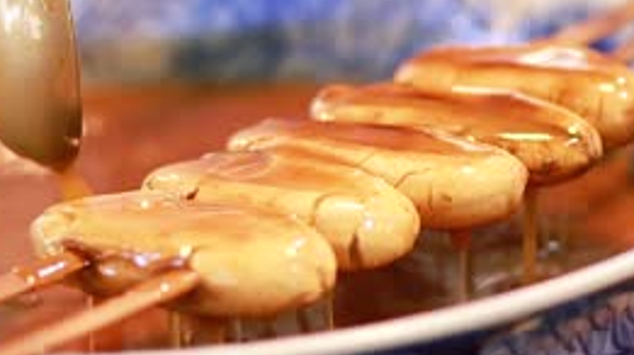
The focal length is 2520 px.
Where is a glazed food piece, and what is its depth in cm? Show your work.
Location: (197, 244)
Edge pixels: (32, 224), (334, 275)
Apparent size = √((334 − 32)² + (275 − 224)²) = 306 px
Real size ≈ 7.0 cm
Depth = focal length × real size / apparent size = 2520 × 7.0 / 306 = 57.6 cm
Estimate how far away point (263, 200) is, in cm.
60.3
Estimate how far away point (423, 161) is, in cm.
62.2
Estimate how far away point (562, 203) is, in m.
0.759
